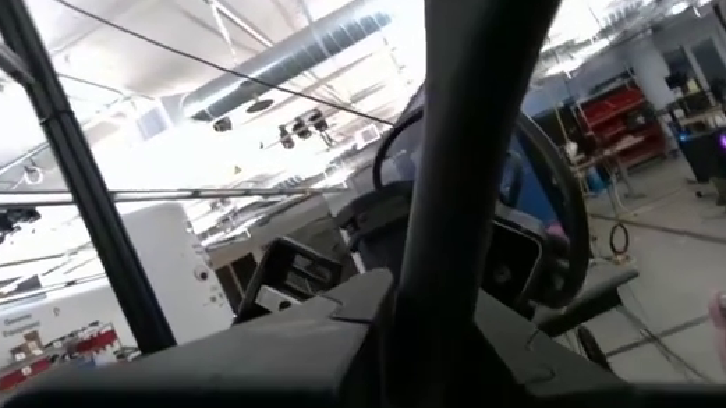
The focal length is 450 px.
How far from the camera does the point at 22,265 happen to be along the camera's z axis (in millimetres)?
4519

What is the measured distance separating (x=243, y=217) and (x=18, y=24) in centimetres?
427.2

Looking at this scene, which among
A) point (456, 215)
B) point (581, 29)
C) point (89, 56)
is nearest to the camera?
point (456, 215)

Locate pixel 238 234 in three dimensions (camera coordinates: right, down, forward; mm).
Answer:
(-1299, 324, 4772)

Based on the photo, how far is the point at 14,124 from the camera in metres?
3.326

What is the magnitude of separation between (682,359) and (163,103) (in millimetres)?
3889

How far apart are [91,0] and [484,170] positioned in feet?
10.691

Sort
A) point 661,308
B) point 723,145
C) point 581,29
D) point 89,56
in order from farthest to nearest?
point 581,29
point 723,145
point 89,56
point 661,308

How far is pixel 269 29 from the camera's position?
3.607 metres

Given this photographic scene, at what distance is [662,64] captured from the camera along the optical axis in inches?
181.61

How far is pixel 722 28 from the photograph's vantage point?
4.360 meters

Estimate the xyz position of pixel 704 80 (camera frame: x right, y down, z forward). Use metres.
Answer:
(3.424, -1.243, 4.459)

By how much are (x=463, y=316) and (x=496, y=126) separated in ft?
0.108

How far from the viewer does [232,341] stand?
5.5cm

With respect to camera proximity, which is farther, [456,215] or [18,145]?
[18,145]

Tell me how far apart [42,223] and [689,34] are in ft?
22.136

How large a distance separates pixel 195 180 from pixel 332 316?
15.503ft

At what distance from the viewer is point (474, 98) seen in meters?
0.064

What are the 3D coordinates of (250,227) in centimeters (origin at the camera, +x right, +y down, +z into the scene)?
(-118.8, 25.2, 479.5)

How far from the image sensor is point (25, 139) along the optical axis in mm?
3520

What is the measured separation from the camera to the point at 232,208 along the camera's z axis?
4758 mm

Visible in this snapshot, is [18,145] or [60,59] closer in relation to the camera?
[60,59]
